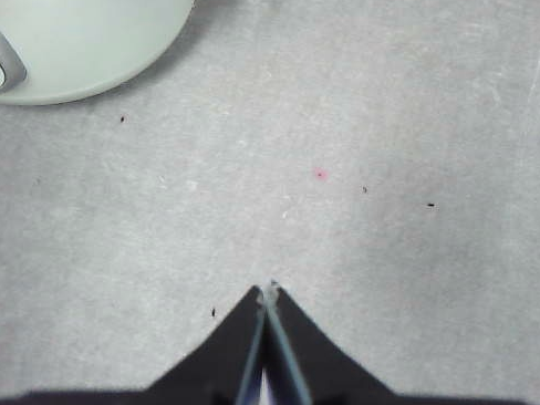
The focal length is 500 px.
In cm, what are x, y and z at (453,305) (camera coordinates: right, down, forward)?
(13.4, 7.6, 36.6)

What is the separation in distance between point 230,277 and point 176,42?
20.5cm

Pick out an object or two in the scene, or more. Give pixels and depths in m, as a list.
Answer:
- pot (96, 35): 0.319 m

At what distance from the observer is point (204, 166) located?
0.384 m

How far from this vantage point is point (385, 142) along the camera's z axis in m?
0.408

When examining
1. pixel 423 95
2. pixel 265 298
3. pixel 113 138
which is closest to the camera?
pixel 265 298

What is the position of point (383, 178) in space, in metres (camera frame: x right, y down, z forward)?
(0.090, -0.019, 0.396)

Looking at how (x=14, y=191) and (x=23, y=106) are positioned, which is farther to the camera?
(x=23, y=106)

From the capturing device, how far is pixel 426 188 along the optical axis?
1.301 feet

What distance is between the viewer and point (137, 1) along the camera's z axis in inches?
12.65

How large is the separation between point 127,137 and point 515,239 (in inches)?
12.22

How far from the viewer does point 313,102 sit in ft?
1.359

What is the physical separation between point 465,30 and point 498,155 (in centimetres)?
12.6

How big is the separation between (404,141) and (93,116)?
249 millimetres

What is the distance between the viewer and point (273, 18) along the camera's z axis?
440mm

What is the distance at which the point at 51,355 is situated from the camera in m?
0.327

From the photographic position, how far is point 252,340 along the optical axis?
0.096m

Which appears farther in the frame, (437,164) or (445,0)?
(445,0)
